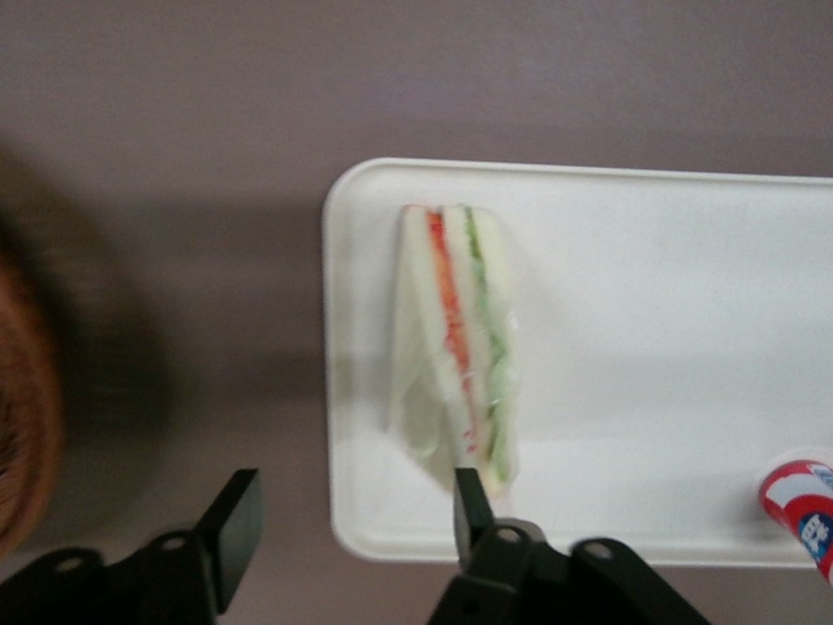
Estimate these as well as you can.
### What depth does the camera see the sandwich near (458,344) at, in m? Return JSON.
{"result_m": 0.245}

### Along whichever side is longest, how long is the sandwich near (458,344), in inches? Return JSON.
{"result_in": 5.8}

